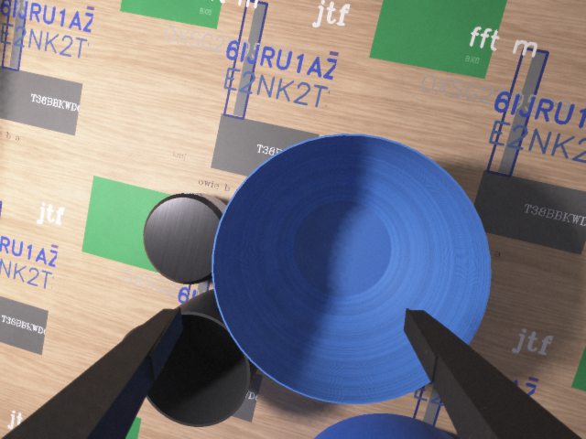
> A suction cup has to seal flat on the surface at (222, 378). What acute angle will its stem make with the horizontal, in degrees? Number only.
6
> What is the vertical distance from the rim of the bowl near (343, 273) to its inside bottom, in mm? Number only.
94
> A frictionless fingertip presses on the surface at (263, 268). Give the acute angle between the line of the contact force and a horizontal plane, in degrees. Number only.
34
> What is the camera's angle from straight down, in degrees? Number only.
9
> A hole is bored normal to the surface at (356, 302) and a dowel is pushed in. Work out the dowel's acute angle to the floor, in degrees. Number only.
46
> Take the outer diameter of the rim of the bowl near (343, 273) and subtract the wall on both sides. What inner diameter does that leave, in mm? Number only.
181
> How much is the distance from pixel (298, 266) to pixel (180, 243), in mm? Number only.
111
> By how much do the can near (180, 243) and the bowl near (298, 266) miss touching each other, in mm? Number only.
23
